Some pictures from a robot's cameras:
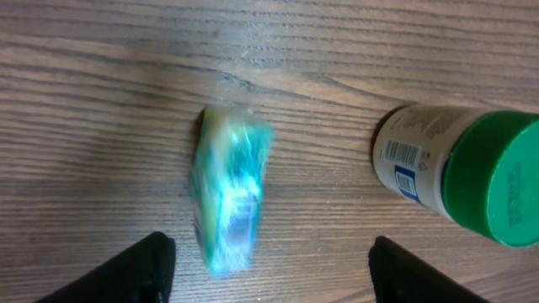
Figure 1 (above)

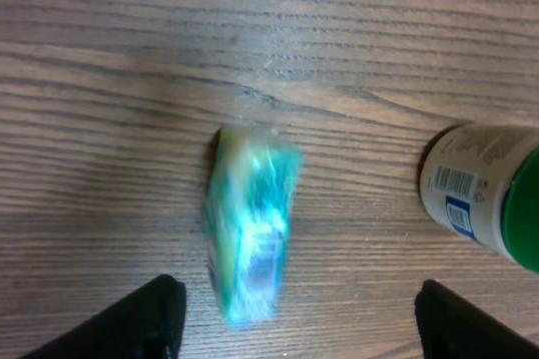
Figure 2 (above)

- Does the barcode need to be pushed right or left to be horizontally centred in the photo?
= left
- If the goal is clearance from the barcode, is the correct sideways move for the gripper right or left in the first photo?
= left
